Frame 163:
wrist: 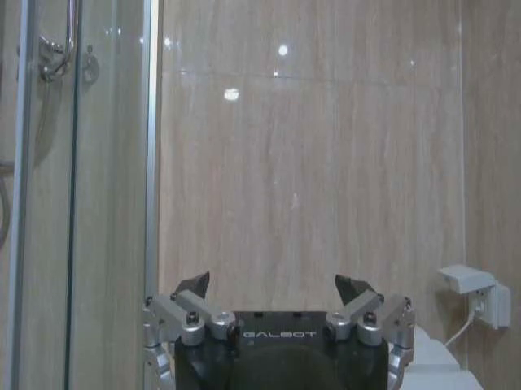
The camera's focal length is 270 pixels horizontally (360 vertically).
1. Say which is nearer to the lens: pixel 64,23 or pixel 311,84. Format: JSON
{"value": "pixel 64,23"}
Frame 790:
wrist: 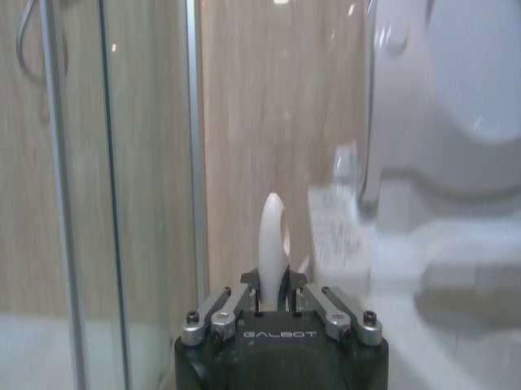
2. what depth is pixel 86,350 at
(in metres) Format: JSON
{"value_m": 0.445}
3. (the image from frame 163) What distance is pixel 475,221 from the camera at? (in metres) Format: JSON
{"value_m": 0.872}
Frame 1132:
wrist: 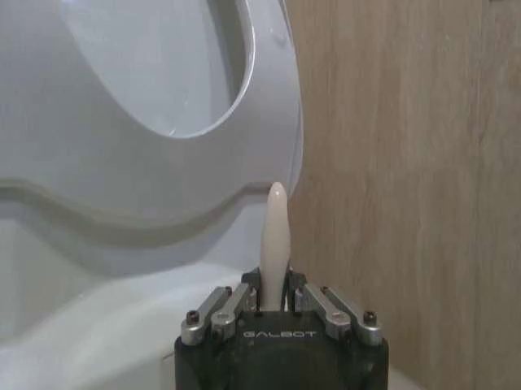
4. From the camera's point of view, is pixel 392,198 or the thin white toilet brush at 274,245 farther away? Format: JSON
{"value": "pixel 392,198"}
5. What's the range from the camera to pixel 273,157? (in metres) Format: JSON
{"value_m": 0.348}
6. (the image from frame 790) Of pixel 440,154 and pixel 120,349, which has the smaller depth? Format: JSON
{"value": "pixel 440,154"}
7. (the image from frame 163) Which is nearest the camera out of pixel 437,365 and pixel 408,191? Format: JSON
{"value": "pixel 437,365"}
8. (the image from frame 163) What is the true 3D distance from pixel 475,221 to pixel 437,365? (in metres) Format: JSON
{"value_m": 0.554}
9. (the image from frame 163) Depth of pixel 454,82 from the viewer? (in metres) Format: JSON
{"value_m": 0.912}
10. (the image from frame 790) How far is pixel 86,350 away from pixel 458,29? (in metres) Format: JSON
{"value_m": 0.708}
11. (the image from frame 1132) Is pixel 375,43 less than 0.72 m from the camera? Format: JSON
{"value": true}
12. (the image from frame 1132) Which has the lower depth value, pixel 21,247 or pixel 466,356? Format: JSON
{"value": "pixel 21,247"}
